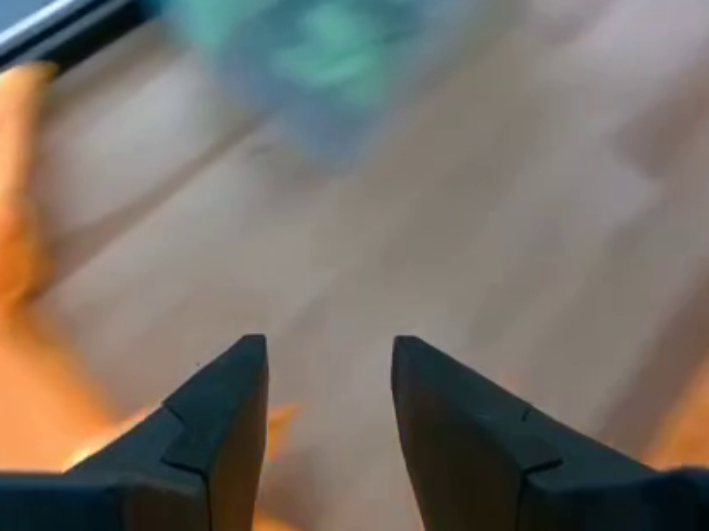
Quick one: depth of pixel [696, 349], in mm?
It's 306 mm away.
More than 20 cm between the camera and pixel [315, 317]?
yes
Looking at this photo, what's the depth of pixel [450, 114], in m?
Estimated at 0.330 m.
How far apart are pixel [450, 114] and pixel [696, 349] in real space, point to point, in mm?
It comes to 178 mm.
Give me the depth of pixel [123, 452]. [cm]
5.9 cm, roughly.
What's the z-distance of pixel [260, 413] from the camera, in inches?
Its depth is about 3.5 in.
